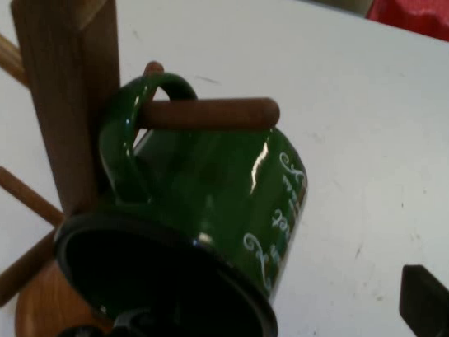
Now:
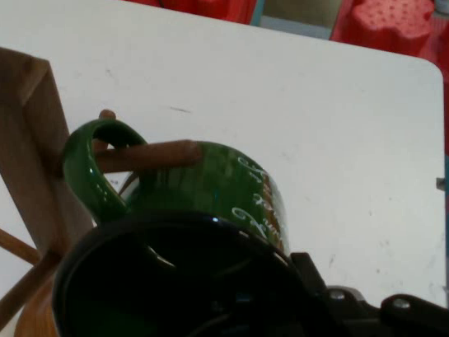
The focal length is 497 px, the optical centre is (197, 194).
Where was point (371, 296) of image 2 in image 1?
[398, 291]
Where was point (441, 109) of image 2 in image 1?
out of view
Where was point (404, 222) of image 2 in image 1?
[436, 216]
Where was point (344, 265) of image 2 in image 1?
[371, 257]
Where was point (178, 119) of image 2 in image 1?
[205, 89]
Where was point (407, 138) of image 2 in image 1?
[445, 129]
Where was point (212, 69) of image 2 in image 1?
[244, 39]
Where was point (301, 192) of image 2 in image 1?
[330, 176]
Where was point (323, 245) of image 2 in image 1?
[350, 234]
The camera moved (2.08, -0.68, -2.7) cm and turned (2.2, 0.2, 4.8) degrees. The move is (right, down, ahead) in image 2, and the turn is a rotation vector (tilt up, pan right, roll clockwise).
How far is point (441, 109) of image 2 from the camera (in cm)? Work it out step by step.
In image 1: out of view, so can't triangulate
Estimated depth ≈ 60.3 cm
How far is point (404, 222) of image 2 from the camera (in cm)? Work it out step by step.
In image 1: (436, 216)
Lens distortion: small
With the camera's turn undone = (436, 216) rotated by (-2.2, -0.2, -4.8) degrees = (436, 215)
Parallax in x = 436 - 404 = 32 px
Pixels from centre = 436 - 197 = 239 px
Depth = (focal length * move right - pixels from centre * move ahead) / parallax = (497 * 2.08 - 239 * (-2.7)) / 32 = (1033.76 - (-645.3)) / 32 = 1679.06 / 32 = 52.5 cm
